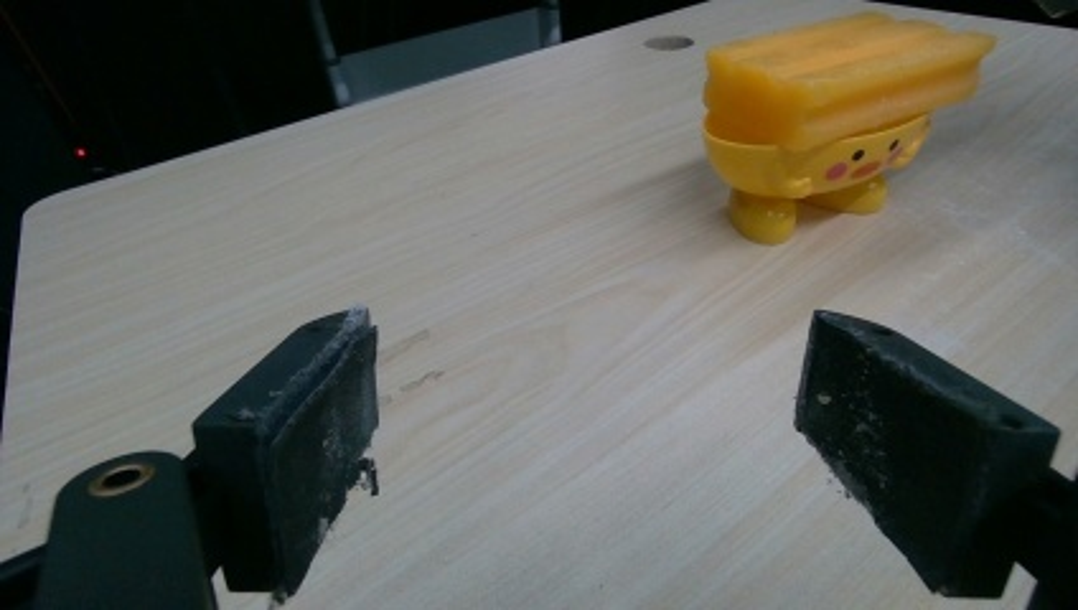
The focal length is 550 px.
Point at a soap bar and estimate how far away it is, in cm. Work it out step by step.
Position in the image: (814, 82)
Edge pixels: (708, 109), (991, 45)
Size in pixels = sqrt((991 - 708)**2 + (109 - 45)**2) = 290 px
Actual size ~ 13.1 cm
Distance = focal length * actual size / size in pixels = 550 * 13.1 / 290 = 24.8 cm
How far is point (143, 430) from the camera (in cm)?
23.1
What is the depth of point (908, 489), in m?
0.075
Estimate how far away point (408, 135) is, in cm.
43.0
